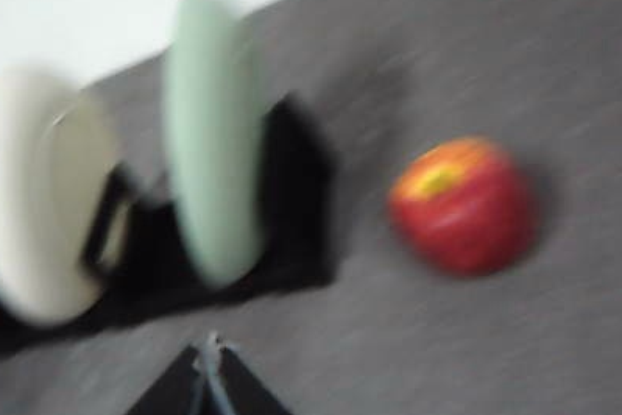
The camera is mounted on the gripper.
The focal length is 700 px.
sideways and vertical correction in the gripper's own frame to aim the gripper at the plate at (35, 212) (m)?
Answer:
Left by 0.119 metres and down by 0.091 metres
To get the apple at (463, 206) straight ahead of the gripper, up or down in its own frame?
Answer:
Down
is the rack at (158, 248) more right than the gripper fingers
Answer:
No
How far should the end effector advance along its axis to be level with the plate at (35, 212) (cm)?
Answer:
32.5 centimetres
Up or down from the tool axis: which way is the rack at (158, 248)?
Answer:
Down
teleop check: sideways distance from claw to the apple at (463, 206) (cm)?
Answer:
Right by 13.3 centimetres
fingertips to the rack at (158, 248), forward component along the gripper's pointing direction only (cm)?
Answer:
41.5 centimetres
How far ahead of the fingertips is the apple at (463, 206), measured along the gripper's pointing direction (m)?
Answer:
0.236 metres
